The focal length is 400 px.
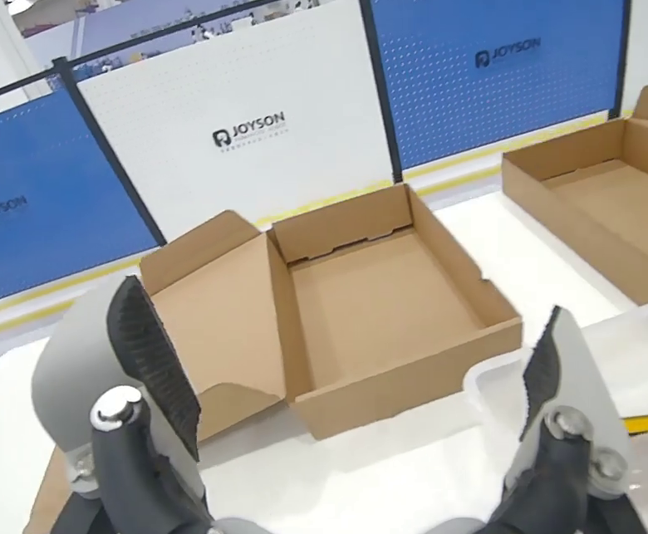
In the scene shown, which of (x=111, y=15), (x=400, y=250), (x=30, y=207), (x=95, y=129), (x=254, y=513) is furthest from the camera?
(x=111, y=15)

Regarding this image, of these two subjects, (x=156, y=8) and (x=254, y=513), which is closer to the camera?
(x=254, y=513)

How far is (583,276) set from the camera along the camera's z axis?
0.432 m

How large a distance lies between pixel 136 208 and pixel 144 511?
2.666m

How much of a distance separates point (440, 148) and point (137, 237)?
1967mm

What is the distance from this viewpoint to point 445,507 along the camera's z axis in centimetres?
28.6

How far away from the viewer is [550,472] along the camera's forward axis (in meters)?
0.071

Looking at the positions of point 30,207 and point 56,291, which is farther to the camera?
point 56,291

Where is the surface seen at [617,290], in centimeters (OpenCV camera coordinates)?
(32.1, 2.4, 40.1)

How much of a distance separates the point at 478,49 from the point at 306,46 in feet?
3.116

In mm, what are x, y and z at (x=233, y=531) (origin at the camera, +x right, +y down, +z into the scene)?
(-15, 43, 62)

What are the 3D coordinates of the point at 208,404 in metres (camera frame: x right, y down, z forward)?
(-0.093, 0.111, 0.321)

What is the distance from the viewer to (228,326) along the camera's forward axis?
0.453 meters

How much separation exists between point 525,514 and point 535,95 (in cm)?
287.8

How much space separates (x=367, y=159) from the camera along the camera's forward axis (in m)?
2.462

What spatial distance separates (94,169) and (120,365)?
261.0cm

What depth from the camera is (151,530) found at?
0.218 feet

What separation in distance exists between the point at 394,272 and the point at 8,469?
509mm

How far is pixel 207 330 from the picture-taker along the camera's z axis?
0.470 meters

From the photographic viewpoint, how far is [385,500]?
0.303 m

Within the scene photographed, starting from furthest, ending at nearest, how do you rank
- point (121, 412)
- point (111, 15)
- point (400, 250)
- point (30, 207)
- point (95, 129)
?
point (111, 15) → point (30, 207) → point (95, 129) → point (400, 250) → point (121, 412)

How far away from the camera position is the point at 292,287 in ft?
1.816

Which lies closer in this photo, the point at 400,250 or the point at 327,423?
the point at 327,423
